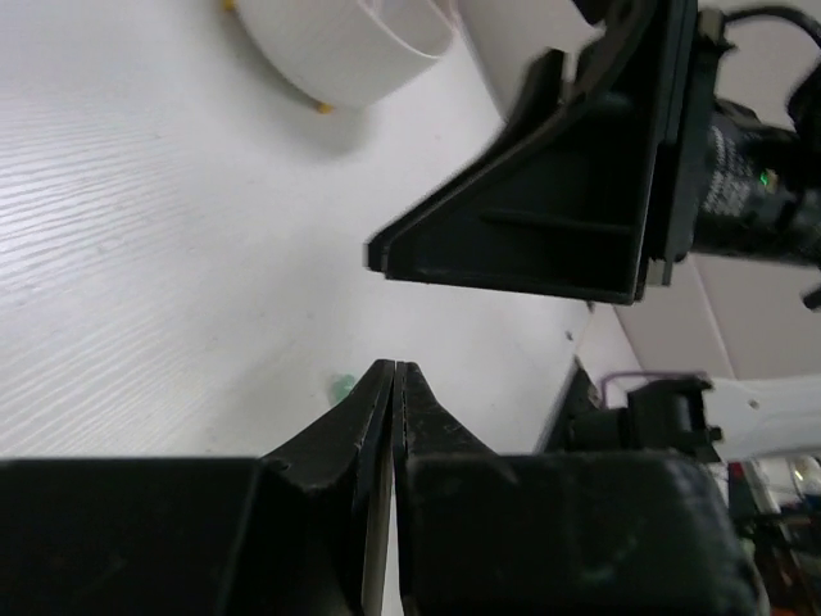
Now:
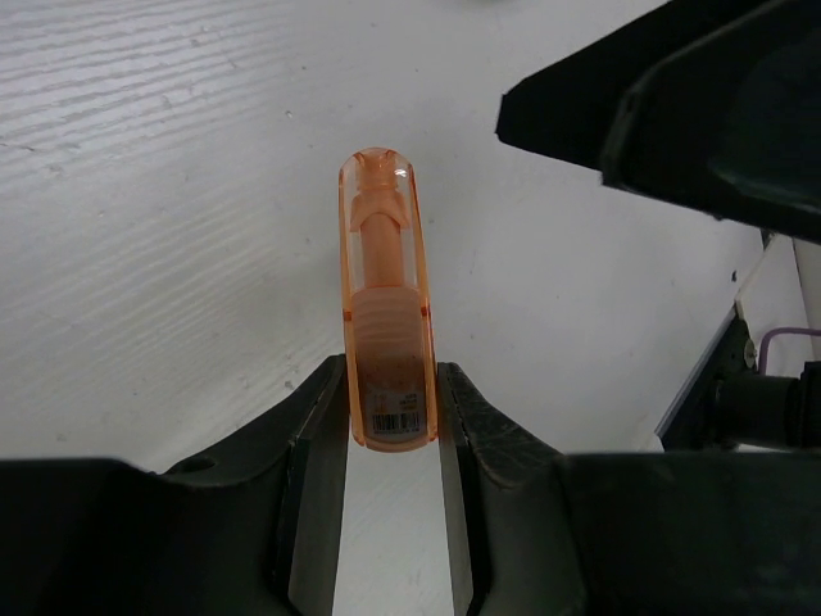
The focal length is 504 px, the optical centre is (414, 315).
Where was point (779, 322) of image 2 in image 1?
[615, 368]
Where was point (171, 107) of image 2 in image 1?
[104, 253]
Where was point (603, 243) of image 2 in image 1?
[453, 320]
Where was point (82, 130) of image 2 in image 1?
[40, 274]
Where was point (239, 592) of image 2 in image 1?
on the gripper
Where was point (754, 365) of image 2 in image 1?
[600, 404]
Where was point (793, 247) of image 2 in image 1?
[614, 311]
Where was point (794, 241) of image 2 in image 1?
[613, 306]
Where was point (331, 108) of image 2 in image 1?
[224, 242]
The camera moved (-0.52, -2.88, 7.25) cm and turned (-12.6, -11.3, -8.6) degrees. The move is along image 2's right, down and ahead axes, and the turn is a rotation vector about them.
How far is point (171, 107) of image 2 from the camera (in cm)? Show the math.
Same point in image 1: (104, 253)
Lens distortion: small
With the camera's turn undone = (104, 253) rotated by (12.6, 11.3, 8.6) degrees = (234, 109)
Shift in x = 234 - 171 = 63 px
Pixels from centre = 234 - 414 = -180 px
Depth = (focal length * move right - pixels from centre * move ahead) / shift = (504 * (-0.52) - (-180) * 7.25) / 63 = (-262.08 - (-1305)) / 63 = 1042.92 / 63 = 16.6 cm
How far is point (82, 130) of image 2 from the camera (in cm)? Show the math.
Same point in image 1: (40, 274)
Lens distortion: small
With the camera's turn undone = (40, 274) rotated by (12.6, 11.3, 8.6) degrees = (179, 124)
Shift in x = 179 - 82 = 97 px
Pixels from centre = 179 - 414 = -235 px
Depth = (focal length * move right - pixels from centre * move ahead) / shift = (504 * (-0.52) - (-235) * 7.25) / 97 = (-262.08 - (-1703.75)) / 97 = 1441.67 / 97 = 14.9 cm
